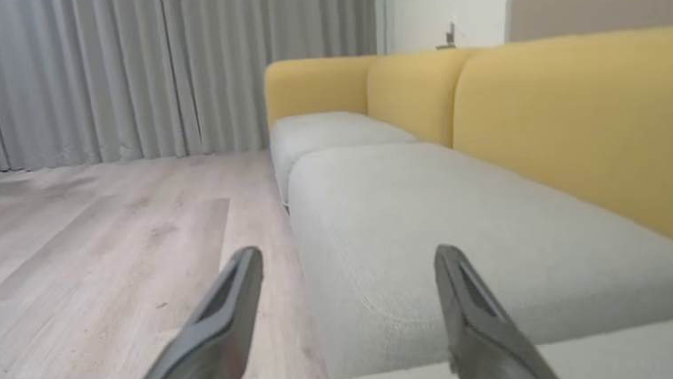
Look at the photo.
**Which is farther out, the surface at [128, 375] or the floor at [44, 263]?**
The floor at [44, 263], I'd say.

